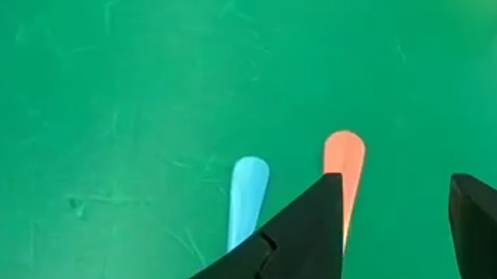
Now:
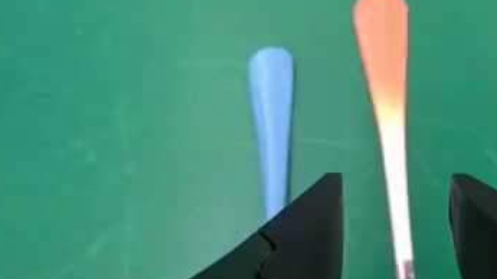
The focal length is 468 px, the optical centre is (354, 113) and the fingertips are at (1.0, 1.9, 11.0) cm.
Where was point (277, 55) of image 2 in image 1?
[258, 164]
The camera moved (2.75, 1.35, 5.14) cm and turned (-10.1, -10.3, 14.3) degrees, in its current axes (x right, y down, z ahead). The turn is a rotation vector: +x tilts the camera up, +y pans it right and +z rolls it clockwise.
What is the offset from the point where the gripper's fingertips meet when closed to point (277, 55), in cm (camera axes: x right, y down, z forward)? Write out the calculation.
Same point in image 1: (258, 164)
Lens distortion: small
Without the rotation = (258, 164) rotated by (10.1, 10.3, -14.3) degrees = (348, 93)
Disparity in x = 348 - 277 = 71 px
Pixels from centre = 348 - 354 = -6 px
Depth = (focal length * move right - pixels from centre * move ahead) / disparity = (468 * 2.75 - (-6) * 5.14) / 71 = (1287 - (-30.84)) / 71 = 1317.84 / 71 = 18.6 cm
Right of the camera = (x - centre x) * depth / focal length = (277 - 354) * 18.6 / 468 = -3.1 cm
Down from the camera = (y - centre y) * depth / focal length = (55 - 113) * 18.6 / 468 = -2.3 cm
Offset = (right, down, depth) - fingertips = (-3.1, -2.3, 18.6) - (1.0, 1.9, 11.0) = (-4.1, -4.2, 7.6) cm
Between the fingers? no
